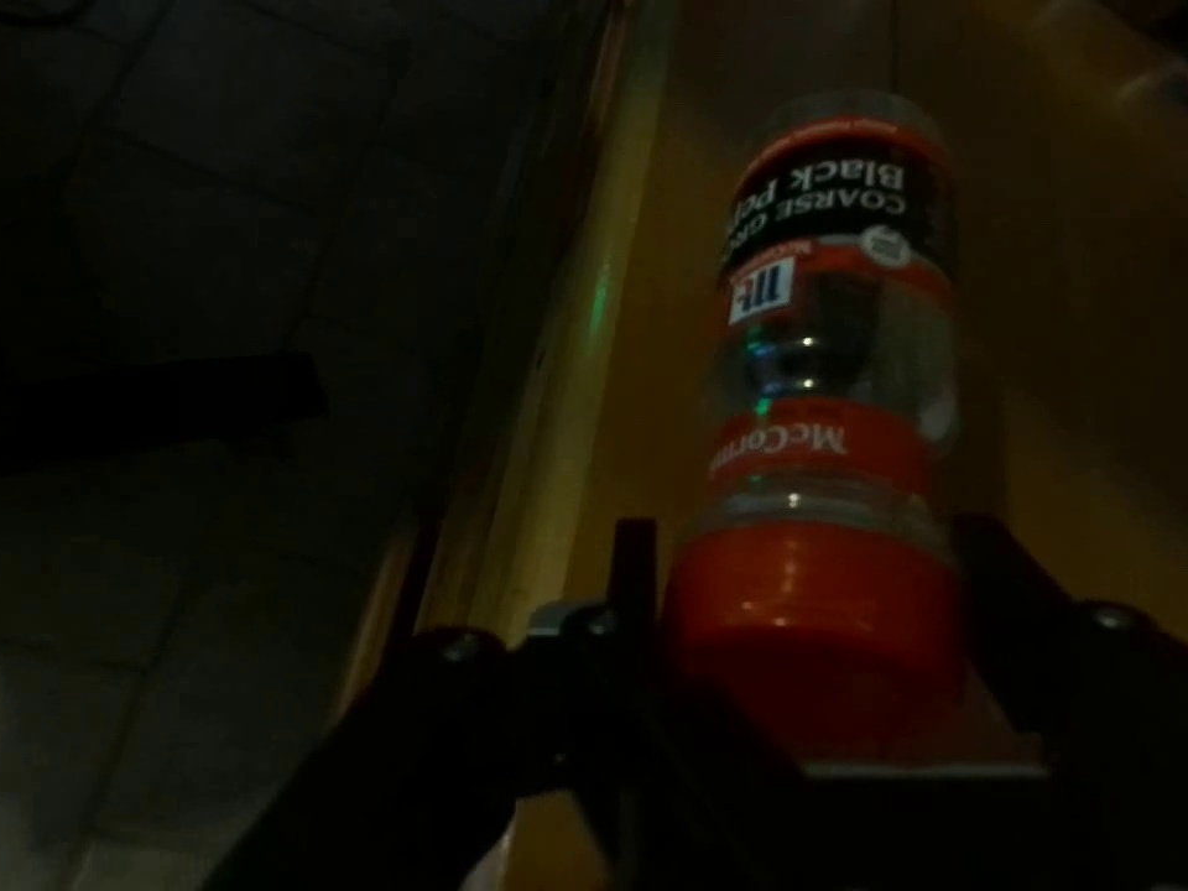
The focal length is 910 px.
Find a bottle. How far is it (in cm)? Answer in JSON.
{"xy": [813, 604], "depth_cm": 13.2}
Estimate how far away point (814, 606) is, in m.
0.132
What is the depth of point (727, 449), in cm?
16.1
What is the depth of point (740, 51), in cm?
28.9
